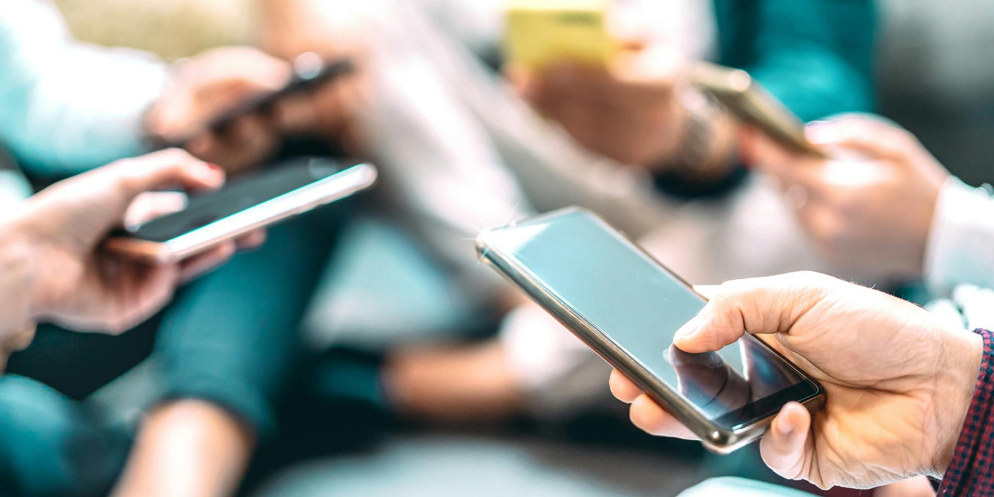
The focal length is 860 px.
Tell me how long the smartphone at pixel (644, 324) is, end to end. approx. 13.5 cm
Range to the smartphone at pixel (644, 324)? approx. 34.8 cm
